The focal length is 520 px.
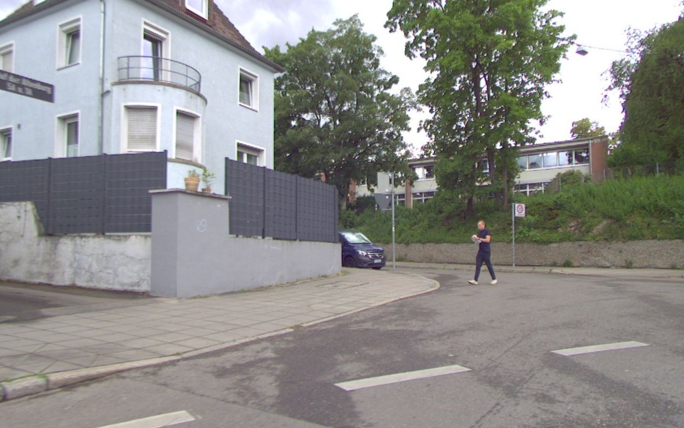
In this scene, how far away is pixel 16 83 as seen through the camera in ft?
18.1

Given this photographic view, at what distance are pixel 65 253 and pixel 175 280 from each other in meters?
3.17

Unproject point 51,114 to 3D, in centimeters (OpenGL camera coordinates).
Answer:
(-942, 312, -1684)

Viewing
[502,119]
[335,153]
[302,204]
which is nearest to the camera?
[302,204]

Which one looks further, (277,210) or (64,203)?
(277,210)

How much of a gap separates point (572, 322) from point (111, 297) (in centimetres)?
888

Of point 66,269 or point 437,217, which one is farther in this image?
point 437,217

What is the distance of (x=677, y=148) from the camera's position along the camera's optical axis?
29176 millimetres

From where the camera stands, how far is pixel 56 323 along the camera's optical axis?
785 cm

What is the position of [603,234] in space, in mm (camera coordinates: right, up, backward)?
(11957, -887, -24273)

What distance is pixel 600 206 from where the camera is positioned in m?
25.2

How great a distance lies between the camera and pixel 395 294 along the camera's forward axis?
12216 mm

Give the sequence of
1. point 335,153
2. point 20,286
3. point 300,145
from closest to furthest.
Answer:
1. point 20,286
2. point 335,153
3. point 300,145

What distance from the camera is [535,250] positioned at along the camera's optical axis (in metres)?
26.6

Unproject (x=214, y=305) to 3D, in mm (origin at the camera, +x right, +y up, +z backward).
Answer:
(-2475, -1718, -10060)

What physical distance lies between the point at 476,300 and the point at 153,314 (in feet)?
21.3

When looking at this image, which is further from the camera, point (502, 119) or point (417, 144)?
point (417, 144)

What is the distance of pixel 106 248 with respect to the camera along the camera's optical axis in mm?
12055

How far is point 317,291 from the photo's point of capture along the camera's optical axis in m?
12.9

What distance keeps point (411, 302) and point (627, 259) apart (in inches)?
650

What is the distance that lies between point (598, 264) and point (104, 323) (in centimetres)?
2236

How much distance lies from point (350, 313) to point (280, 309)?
1313 millimetres

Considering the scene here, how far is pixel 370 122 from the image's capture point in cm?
3735
